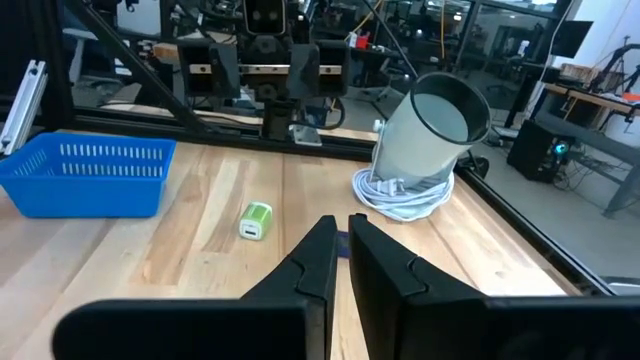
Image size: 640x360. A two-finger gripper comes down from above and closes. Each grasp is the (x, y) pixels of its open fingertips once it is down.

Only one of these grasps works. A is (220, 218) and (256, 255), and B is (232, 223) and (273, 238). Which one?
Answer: B

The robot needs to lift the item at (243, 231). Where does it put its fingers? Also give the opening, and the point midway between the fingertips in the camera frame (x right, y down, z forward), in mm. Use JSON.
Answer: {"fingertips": [[236, 222], [276, 231]], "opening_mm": 48, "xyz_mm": [-72, 57, 379]}

